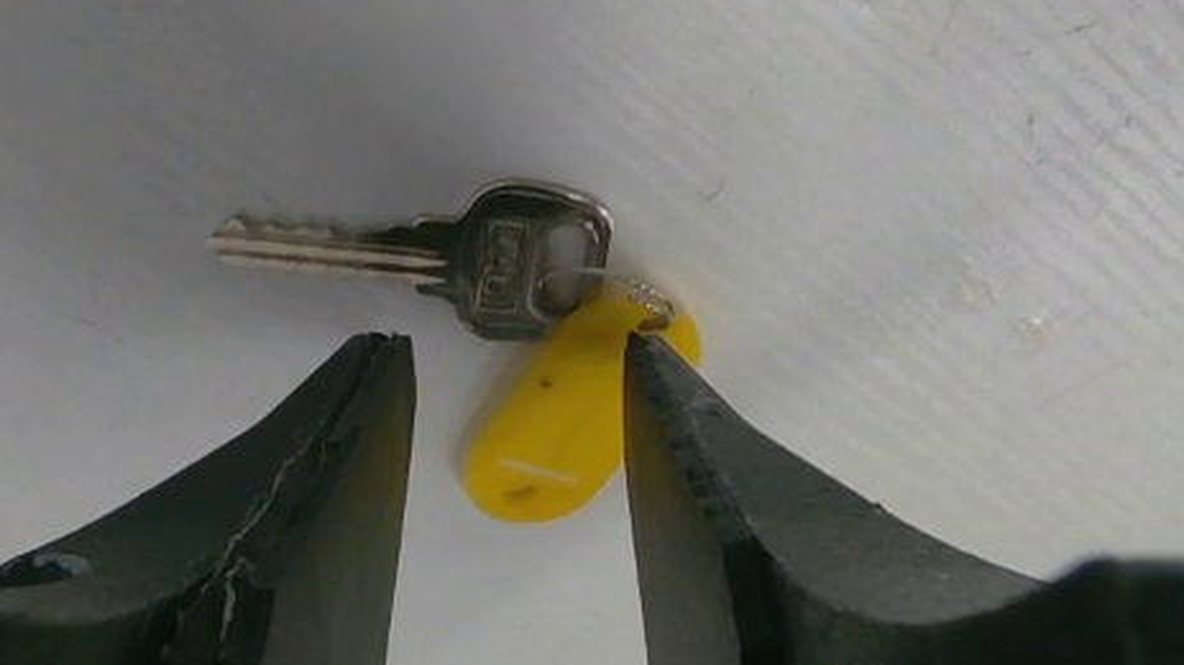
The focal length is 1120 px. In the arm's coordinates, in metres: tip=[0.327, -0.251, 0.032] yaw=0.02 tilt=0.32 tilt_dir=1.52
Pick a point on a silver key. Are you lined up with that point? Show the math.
Silver key: at (507, 257)
Where the gripper would land: (515, 331)
Gap right in the image ≈ -0.001 m
Gap up in the image ≈ 0.012 m
Image right, in the arm's axes = (cos(yaw), sin(yaw)) = (cos(0.02), sin(0.02)) = (1.000, 0.020)
Image up, in the arm's axes = (-sin(yaw), cos(yaw)) = (-0.020, 1.000)
Move = gap right × image right + gap up × image up = -0.001 × (1.000, 0.020) + 0.012 × (-0.020, 1.000) = (-0.001, 0.012) m
New position = tip + move = (0.327, -0.251) + (-0.001, 0.012) = (0.326, -0.239) m
Length of the move = √((-0.001)² + 0.012²) = 0.012 m
Lined up (within 0.02 m)? 0.012 < 0.02, so yes
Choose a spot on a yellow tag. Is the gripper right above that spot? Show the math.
Yellow tag: at (545, 453)
Where the gripper would land: (515, 331)
Gap right in the image ≈ 0.005 m
Gap up in the image ≈ -0.021 m
Image right, in the arm's axes = (cos(yaw), sin(yaw)) = (cos(0.02), sin(0.02)) = (1.000, 0.020)
Image up, in the arm's axes = (-sin(yaw), cos(yaw)) = (-0.020, 1.000)
Move = gap right × image right + gap up × image up = 0.005 × (1.000, 0.020) + (-0.021) × (-0.020, 1.000) = (0.005, -0.021) m
New position = tip + move = (0.327, -0.251) + (0.005, -0.021) = (0.332, -0.272) m
Length of the move = √(0.005² + (-0.021)²) = 0.022 m
Lined up (within 0.02 m)? 0.022 ≥ 0.02, so no
